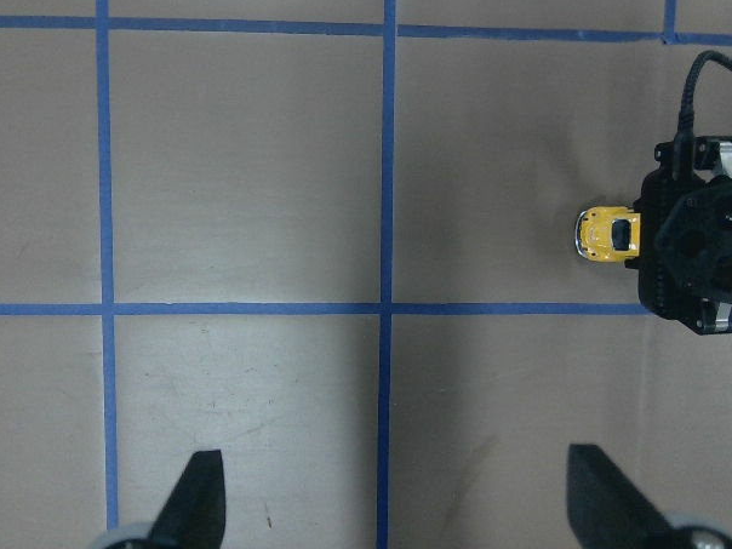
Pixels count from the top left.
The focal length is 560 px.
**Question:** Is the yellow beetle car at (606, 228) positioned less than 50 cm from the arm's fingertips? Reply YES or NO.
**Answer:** YES

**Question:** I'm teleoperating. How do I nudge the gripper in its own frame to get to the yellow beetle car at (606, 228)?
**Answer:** right by 19.2 cm, up by 5.0 cm, forward by 29.7 cm

